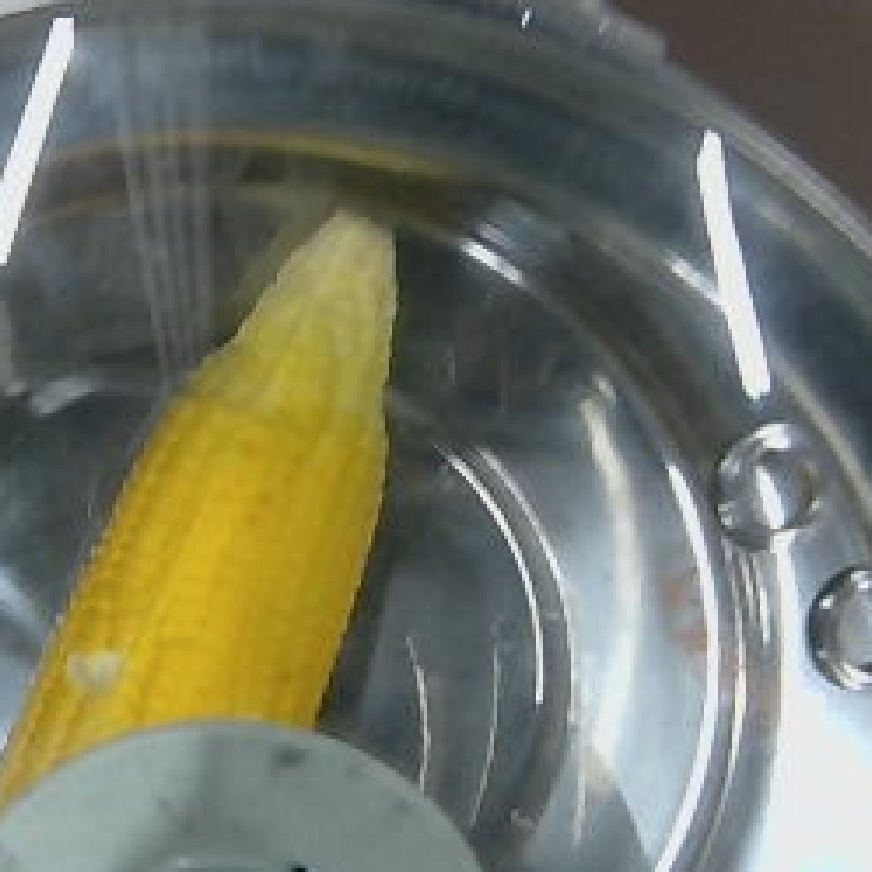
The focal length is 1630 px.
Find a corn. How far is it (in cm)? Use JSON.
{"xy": [211, 607], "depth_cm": 26.2}
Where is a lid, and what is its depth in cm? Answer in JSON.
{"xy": [723, 635], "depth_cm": 29.0}
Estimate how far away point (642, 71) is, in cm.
21.3
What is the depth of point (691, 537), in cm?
28.9
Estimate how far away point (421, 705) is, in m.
0.32
